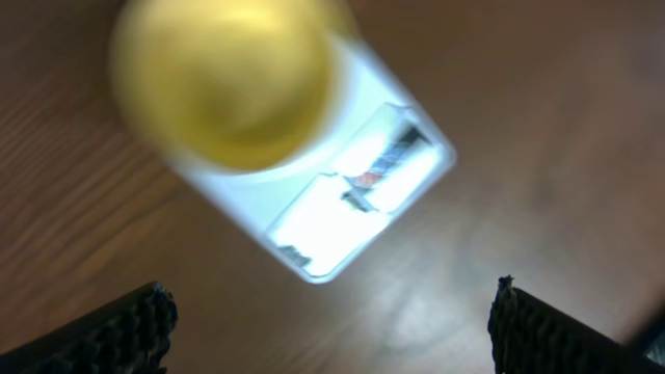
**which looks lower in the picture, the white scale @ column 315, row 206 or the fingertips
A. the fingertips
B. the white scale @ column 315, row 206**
A.

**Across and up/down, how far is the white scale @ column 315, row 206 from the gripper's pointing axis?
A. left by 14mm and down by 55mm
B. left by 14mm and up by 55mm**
A.

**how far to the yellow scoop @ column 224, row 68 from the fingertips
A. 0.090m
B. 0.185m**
B.

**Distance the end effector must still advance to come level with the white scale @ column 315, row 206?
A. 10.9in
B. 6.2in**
B.

